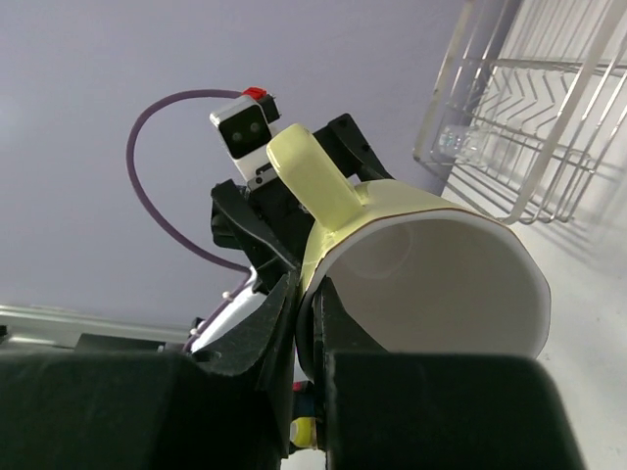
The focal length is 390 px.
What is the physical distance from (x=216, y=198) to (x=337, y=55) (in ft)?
1.566

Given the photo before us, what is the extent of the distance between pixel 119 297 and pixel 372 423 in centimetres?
93.1

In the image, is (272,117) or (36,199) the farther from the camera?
(36,199)

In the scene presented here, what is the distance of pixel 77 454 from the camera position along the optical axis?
2.8 centimetres

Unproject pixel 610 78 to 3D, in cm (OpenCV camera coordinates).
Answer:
(33.8, -18.0, 44.3)

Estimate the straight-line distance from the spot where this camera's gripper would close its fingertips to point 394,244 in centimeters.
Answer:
6.0

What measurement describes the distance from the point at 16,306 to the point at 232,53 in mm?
714

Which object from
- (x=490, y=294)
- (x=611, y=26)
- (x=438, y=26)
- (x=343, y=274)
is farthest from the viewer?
(x=438, y=26)

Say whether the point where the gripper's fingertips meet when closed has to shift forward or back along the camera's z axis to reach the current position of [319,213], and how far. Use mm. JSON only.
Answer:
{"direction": "back", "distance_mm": 18}

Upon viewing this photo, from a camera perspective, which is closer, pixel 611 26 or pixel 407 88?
pixel 611 26

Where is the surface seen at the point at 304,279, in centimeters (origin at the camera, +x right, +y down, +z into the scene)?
(-0.6, 1.6, 13.1)

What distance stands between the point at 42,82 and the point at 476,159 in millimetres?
749

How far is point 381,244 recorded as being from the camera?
7.49 inches

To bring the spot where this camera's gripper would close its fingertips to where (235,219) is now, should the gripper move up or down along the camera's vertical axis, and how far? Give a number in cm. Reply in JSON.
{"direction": "up", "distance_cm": 2.9}

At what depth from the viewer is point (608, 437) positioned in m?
0.380

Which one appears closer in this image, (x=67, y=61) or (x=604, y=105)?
(x=604, y=105)

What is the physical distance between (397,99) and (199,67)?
0.361 m

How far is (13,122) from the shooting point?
0.666 meters

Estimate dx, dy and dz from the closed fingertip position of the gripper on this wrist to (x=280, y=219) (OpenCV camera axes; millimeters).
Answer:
(-30, -30, 184)

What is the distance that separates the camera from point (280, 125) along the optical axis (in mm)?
720

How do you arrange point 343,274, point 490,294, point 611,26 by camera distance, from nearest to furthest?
point 490,294, point 343,274, point 611,26

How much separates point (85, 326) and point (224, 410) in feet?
3.148

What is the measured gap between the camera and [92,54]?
24.87 inches

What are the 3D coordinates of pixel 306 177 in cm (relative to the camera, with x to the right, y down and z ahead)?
(-0.5, -1.8, 12.7)

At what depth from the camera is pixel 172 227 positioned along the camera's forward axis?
30.70 inches

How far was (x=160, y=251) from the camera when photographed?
2.615 ft

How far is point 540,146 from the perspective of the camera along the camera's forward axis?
21.03 inches
